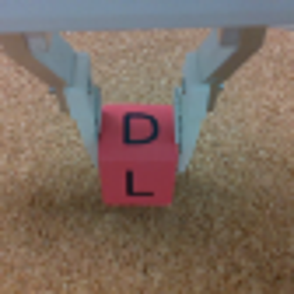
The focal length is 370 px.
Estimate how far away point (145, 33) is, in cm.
30.3
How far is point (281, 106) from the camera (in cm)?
24.8
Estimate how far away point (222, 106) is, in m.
0.247
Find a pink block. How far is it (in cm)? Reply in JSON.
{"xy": [138, 148], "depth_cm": 15.9}
